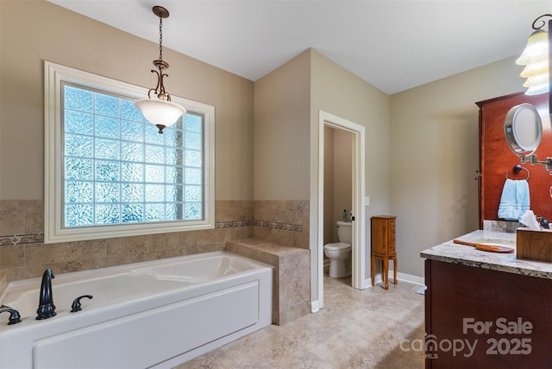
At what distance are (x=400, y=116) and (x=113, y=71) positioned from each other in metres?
3.59

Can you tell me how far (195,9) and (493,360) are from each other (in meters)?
2.99

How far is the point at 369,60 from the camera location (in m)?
2.77

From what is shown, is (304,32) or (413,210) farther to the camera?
(413,210)

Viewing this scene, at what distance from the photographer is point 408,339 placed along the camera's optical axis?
202 cm

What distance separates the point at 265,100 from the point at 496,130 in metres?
2.41

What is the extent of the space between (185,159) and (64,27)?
1452 millimetres

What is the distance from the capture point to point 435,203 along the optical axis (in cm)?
315

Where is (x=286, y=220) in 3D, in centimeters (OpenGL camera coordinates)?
(12, -41, -272)

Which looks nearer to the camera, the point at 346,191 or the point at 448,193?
the point at 448,193

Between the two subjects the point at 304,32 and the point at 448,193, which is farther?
the point at 448,193

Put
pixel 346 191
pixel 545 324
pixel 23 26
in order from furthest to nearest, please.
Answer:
pixel 346 191
pixel 23 26
pixel 545 324

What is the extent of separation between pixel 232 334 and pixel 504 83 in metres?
3.78

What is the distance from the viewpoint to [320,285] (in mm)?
2592

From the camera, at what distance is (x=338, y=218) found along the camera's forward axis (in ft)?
14.2

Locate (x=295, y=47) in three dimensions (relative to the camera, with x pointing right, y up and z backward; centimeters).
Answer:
(20, 142, -250)

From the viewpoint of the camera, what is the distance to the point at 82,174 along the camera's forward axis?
2.13m

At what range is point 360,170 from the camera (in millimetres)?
3137

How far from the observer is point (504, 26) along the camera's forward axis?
2.16 metres

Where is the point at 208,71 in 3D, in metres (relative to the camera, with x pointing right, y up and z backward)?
(-0.80, 1.34, -2.86)

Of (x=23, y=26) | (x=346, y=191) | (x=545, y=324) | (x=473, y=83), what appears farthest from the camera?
(x=346, y=191)

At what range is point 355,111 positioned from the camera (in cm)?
311

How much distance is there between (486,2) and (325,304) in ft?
10.1
